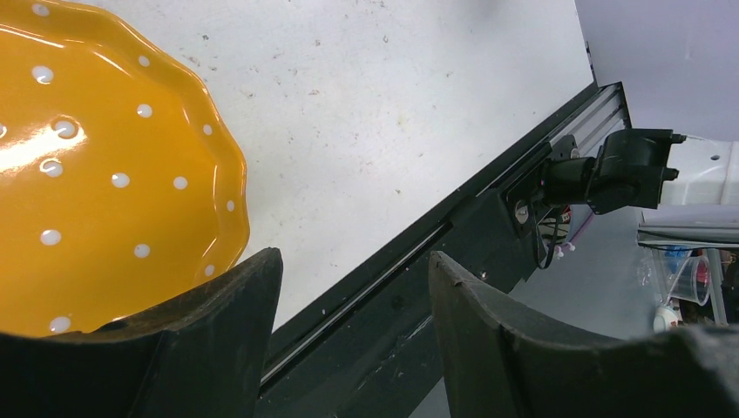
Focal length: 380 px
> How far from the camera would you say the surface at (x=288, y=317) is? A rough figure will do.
Approx. 31 centimetres
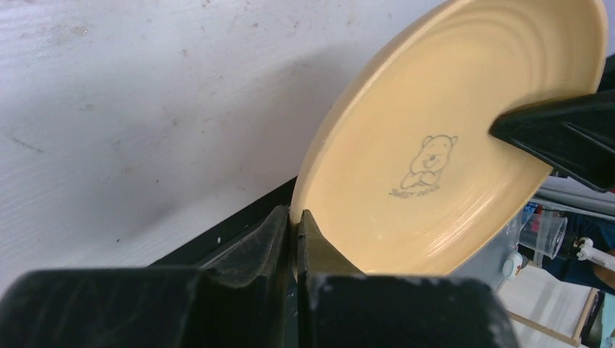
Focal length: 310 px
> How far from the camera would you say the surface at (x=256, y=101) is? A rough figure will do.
Approx. 21 centimetres
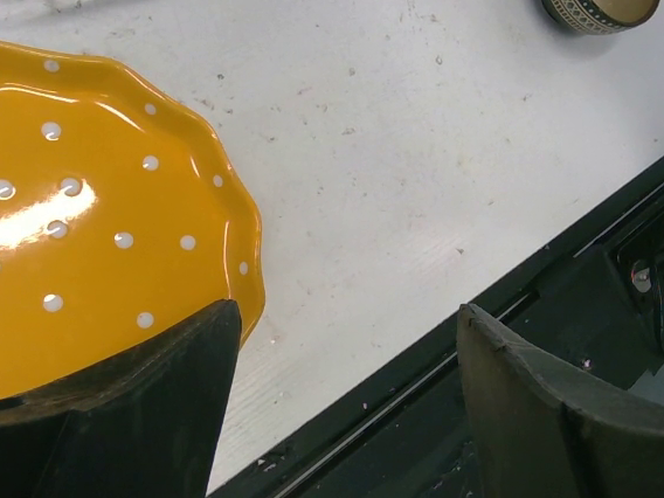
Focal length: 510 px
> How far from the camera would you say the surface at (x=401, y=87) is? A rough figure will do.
Approx. 38 centimetres
